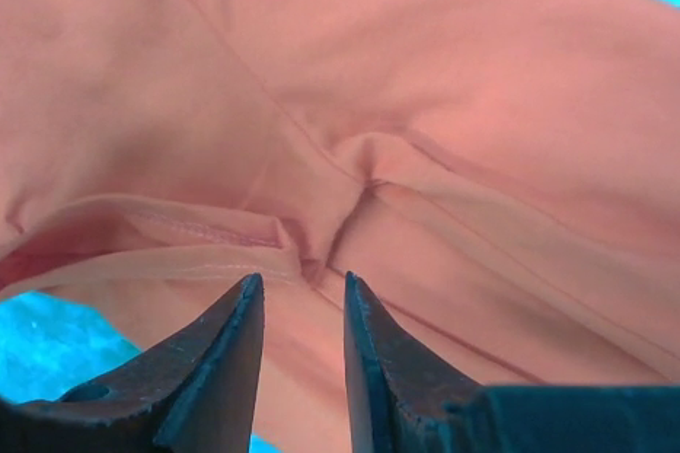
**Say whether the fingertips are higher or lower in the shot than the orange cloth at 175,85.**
lower

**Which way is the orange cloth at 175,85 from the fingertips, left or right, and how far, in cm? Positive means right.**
-5.5

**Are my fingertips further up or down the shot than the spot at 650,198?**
down

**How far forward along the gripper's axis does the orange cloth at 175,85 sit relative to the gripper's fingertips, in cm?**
10.9

